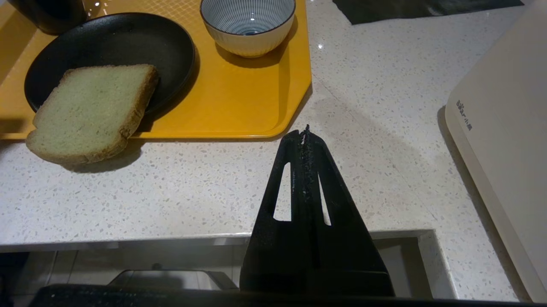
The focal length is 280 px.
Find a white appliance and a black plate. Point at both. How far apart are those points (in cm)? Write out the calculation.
White appliance: at (496, 105), depth ≈ 22.6 cm
Black plate: at (126, 39), depth ≈ 35.4 cm
Offset in the image plane ≈ 39.2 cm
Depth offset = 35.4 - 22.6 = 12.8 cm
Total distance = √(offset in the image plane² + depth offset²) = √(39.2² + 12.8²) = 41.2 cm
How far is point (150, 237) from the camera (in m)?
0.239
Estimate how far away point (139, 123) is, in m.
0.278
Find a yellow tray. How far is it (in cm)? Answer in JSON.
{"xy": [240, 102], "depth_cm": 31.3}
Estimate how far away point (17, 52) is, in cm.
36.3
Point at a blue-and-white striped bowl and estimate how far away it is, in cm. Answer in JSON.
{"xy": [248, 24], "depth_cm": 36.0}
